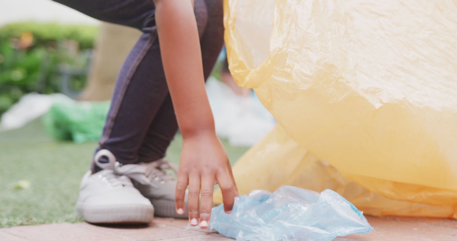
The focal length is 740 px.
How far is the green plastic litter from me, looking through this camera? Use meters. It's about 2.39m away.
